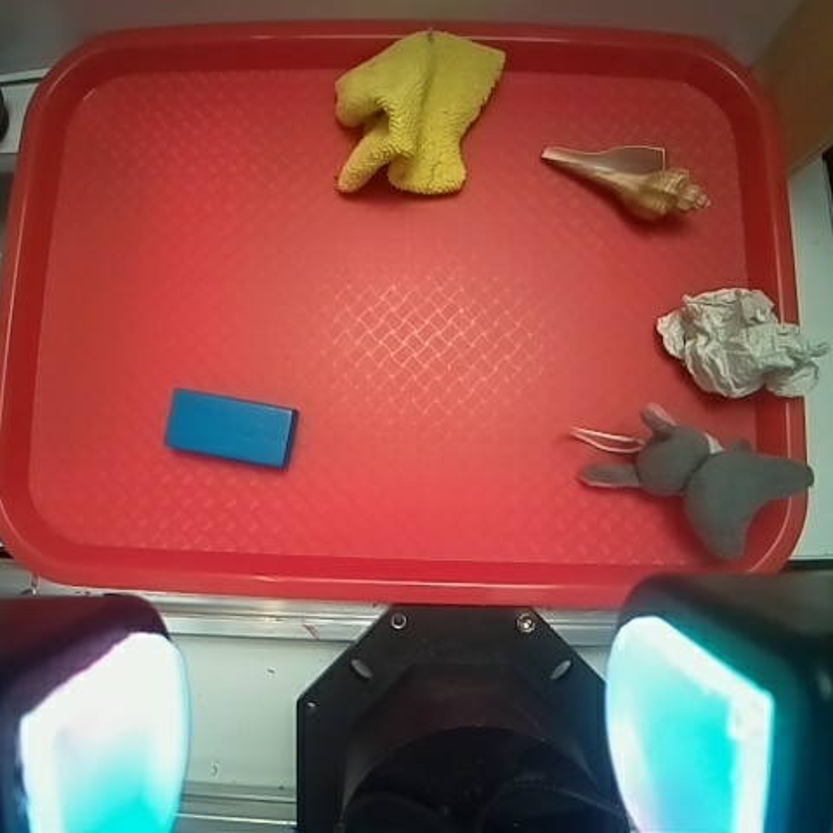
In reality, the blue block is 3 cm wide.
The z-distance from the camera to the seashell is 31 cm.
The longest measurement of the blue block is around 7 cm.
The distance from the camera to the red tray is 31 cm.
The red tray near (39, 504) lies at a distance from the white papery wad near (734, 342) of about 38 cm.
